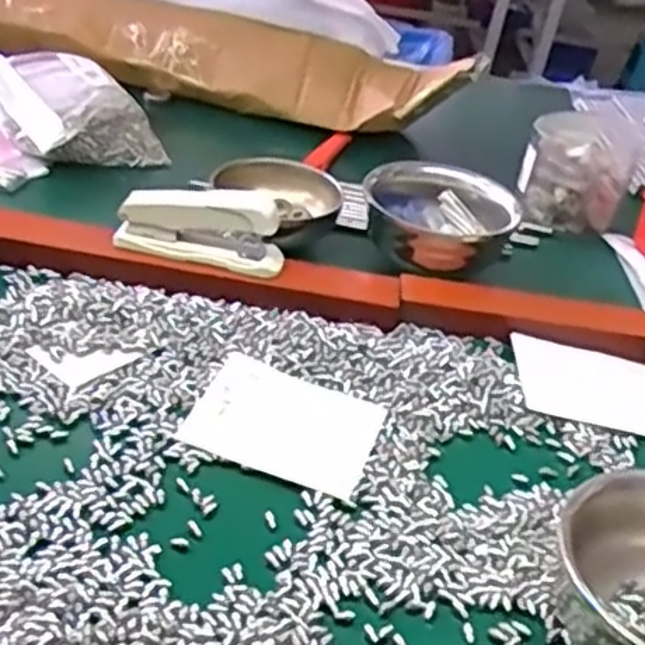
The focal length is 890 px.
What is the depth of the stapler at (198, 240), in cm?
66.2
